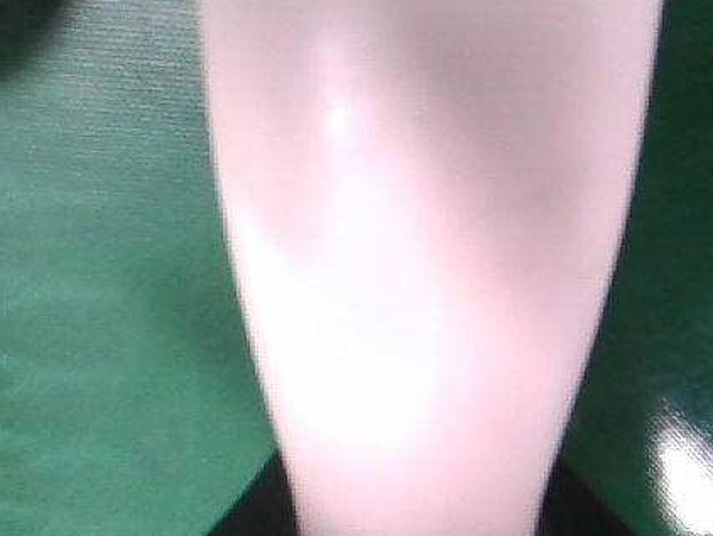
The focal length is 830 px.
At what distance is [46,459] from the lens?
192 millimetres

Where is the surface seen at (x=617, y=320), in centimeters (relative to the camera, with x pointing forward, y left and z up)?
(16.8, -5.3, -1.1)

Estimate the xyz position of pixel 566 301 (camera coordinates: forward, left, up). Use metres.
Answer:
(0.082, -0.021, -0.003)

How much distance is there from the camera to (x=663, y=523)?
0.627 feet

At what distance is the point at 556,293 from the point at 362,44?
31mm

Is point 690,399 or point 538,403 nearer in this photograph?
point 538,403

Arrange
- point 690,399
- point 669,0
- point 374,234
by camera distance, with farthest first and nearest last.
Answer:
point 690,399
point 669,0
point 374,234

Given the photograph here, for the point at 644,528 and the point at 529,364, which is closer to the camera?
the point at 529,364

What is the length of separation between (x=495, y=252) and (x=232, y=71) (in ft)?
0.097

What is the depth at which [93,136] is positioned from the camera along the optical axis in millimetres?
158

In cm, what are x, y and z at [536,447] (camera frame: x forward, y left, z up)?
(8.6, -1.9, -1.9)

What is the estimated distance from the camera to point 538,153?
0.075m

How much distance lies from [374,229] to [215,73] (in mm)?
21

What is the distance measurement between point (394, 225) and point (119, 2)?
3.70 inches

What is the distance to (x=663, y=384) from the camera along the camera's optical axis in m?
0.175

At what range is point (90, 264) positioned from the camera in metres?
0.170

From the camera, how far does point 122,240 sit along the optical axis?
0.167 m

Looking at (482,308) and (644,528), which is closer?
(482,308)

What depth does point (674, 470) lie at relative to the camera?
0.184 metres

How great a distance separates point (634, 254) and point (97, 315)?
4.30 inches

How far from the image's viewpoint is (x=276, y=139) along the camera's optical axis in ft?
0.254

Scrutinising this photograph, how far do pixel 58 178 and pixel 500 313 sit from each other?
0.363ft

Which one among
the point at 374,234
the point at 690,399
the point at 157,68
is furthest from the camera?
the point at 690,399
